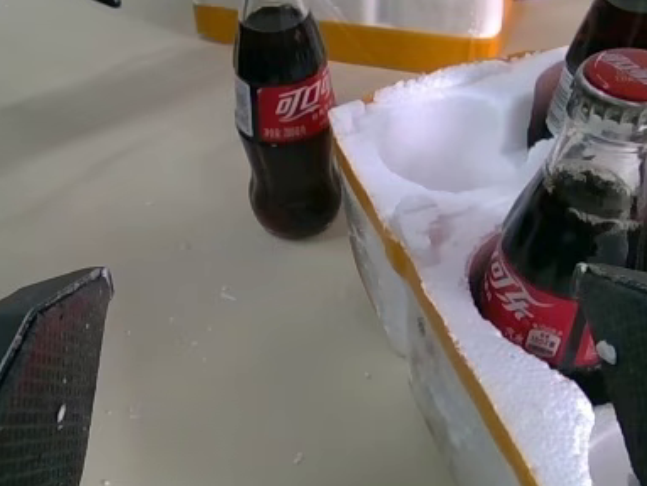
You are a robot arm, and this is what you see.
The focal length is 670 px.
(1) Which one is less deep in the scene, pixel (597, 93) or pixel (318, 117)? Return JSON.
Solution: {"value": "pixel (597, 93)"}
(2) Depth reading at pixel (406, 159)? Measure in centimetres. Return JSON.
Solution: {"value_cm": 31.7}
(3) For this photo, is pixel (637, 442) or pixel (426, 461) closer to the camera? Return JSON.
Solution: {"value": "pixel (637, 442)"}
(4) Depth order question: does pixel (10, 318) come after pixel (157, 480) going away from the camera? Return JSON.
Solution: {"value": false}
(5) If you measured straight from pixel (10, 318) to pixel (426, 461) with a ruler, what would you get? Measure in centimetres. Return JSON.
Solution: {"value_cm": 25.2}
